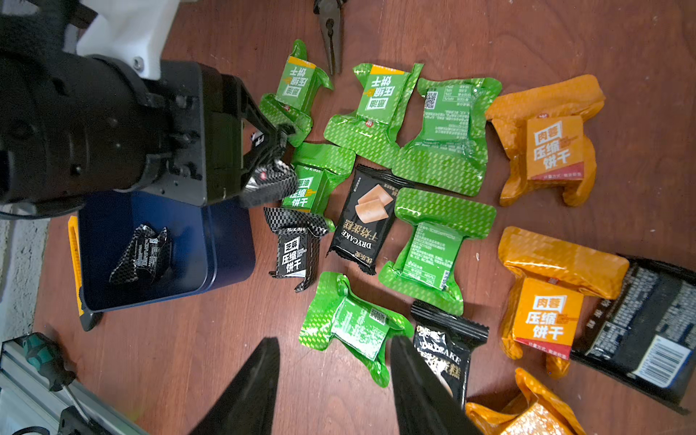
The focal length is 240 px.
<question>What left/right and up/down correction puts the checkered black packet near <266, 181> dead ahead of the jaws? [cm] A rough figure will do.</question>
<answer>left 7 centimetres, then up 2 centimetres</answer>
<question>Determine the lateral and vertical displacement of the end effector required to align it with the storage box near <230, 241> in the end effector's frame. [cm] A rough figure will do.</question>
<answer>left 10 centimetres, then down 4 centimetres</answer>
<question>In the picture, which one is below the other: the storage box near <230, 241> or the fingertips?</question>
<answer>the fingertips</answer>
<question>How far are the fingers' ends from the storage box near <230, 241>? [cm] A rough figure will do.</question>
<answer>around 17 centimetres</answer>
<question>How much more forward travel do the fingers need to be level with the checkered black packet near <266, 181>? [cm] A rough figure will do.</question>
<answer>around 15 centimetres</answer>
